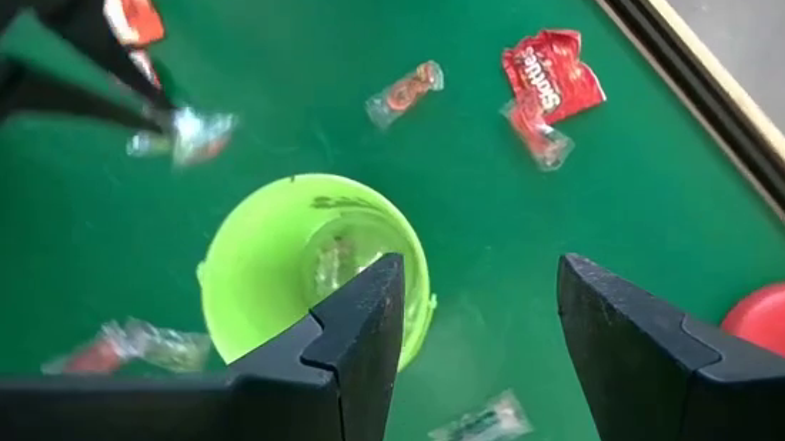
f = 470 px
If the photo were rotated 180 degrees, would the green cup at (313,213) be to the right or left of the red candy packet at (547,73)?
right
Which way should a wrist camera swing, right or left, to re-center its view from the red candy packet at (547,73) to the green cup at (313,213)?
left
If you crop this photo from the bottom edge upward, is the green cup at (313,213) the last of the two to be cut away, compared with the red candy packet at (547,73)?
no
